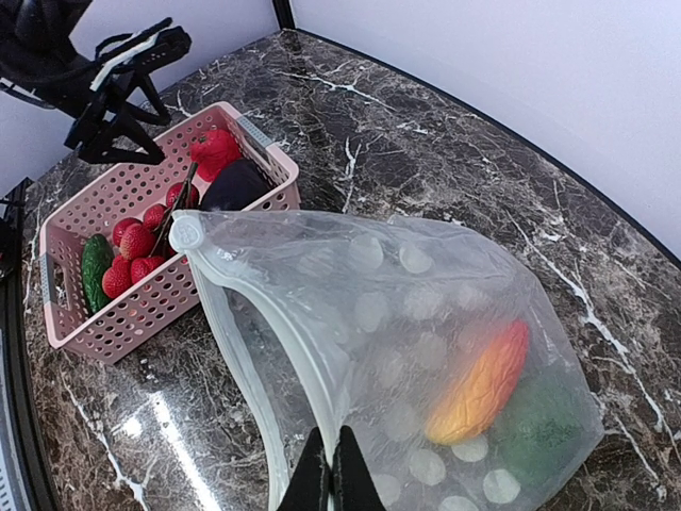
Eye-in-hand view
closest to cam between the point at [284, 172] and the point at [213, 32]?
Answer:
the point at [284, 172]
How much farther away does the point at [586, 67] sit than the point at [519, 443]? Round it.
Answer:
6 cm
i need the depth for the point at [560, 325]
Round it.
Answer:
29 cm
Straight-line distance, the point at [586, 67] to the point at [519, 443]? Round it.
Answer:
39 cm
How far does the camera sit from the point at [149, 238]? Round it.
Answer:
33 cm
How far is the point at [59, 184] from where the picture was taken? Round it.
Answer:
56 cm
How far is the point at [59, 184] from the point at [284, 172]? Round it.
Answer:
53 cm
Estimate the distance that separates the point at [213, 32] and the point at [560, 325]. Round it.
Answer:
84 cm
